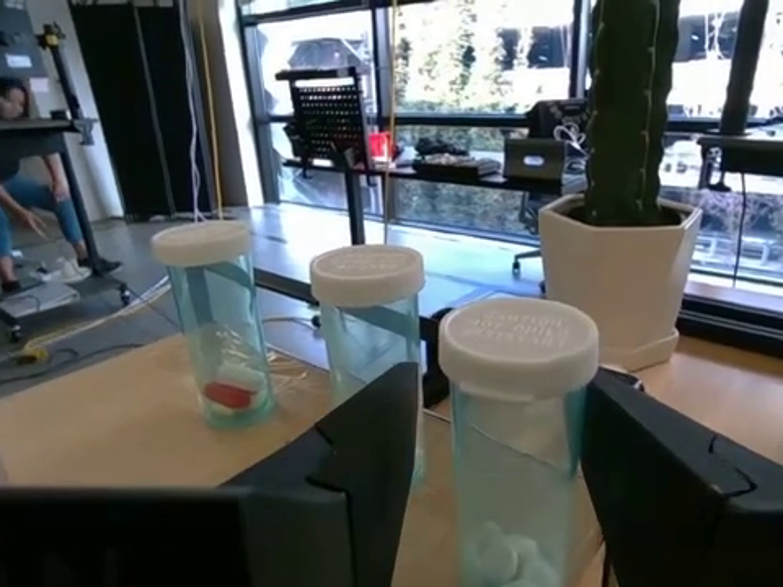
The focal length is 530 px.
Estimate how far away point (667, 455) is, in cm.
6.8
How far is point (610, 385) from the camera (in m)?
0.091
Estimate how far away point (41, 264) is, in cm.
301.8
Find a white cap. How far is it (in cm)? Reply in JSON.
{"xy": [517, 343], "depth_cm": 8.9}
